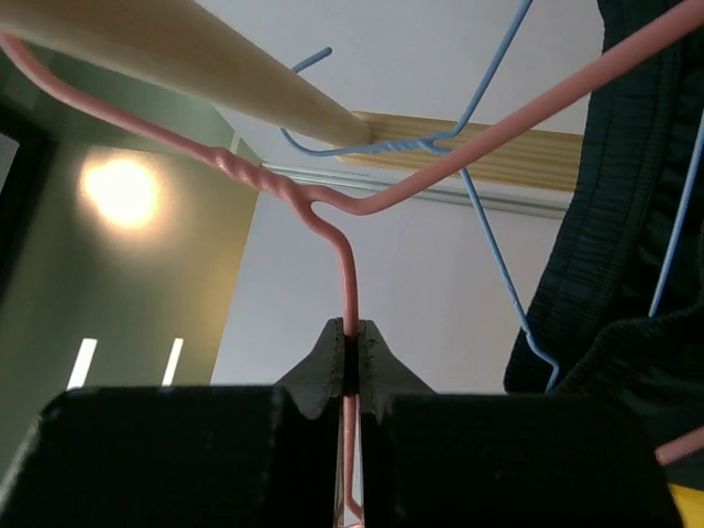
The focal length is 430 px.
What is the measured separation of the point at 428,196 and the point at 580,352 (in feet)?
2.362

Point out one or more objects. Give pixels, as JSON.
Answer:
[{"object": "empty pink hanger", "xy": [347, 275]}, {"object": "blue hanger", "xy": [490, 237]}]

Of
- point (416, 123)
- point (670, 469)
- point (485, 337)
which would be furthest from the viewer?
point (485, 337)

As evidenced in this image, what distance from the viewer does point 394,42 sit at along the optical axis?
21.17 inches

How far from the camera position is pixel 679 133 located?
0.652 ft

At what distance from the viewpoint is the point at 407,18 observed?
0.493 metres

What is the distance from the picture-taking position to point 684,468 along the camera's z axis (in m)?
0.249

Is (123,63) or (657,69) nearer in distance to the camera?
(123,63)

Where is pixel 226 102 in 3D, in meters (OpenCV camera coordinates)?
(-0.052, -0.069, 0.173)

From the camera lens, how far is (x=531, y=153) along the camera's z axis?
33.5 cm

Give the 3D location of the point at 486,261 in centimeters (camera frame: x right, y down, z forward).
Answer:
(27.6, -2.5, 90.6)

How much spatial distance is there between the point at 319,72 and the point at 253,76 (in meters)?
0.512

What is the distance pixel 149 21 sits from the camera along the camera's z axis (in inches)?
4.52

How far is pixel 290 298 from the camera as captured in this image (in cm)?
96.2

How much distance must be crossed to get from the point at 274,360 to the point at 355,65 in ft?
2.031

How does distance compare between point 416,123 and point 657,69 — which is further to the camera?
point 416,123

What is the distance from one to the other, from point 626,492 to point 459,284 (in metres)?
0.898

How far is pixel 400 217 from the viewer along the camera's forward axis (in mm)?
948
